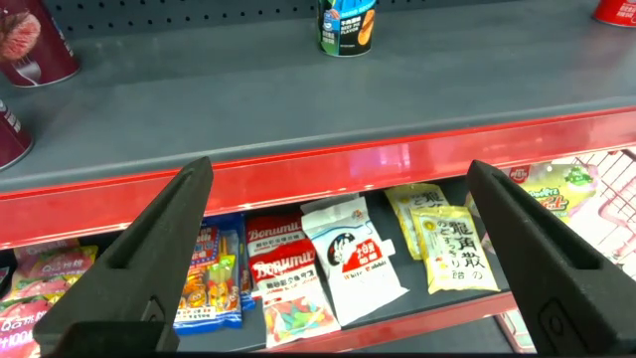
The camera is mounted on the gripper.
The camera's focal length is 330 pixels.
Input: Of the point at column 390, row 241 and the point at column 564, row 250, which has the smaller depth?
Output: point at column 564, row 250
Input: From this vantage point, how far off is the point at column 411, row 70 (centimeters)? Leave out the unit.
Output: 35.6
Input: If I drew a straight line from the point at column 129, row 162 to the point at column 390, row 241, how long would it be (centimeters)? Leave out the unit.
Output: 52.0
